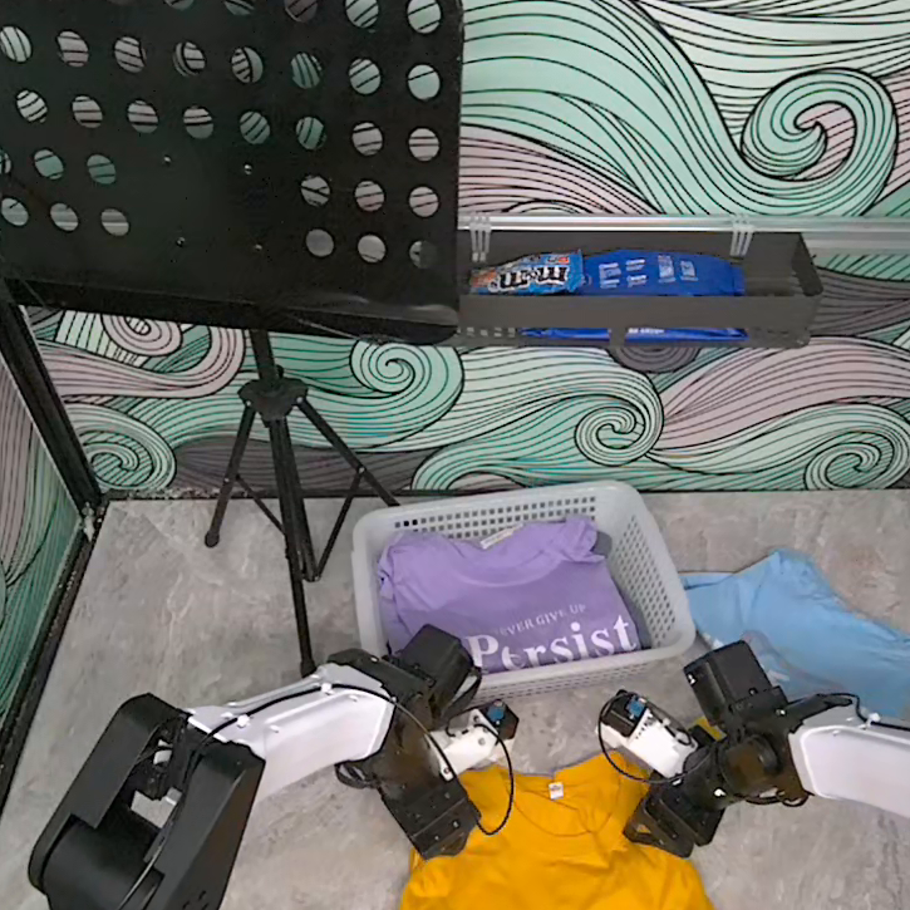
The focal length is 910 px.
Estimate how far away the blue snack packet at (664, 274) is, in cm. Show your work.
Physical size: about 16.9 cm
Edge pixels: (583, 273), (744, 276)
Size in pixels = sqrt((744 - 583)^2 + (276 - 273)^2) = 161 px
Distance = focal length * physical size / size in pixels = 910 * 16.9 / 161 = 95.5 cm
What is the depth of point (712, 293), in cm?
93.0
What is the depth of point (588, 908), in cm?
85.6
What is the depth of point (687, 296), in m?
0.918
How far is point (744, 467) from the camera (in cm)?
125.1
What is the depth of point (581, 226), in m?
0.983
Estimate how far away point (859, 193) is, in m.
0.963
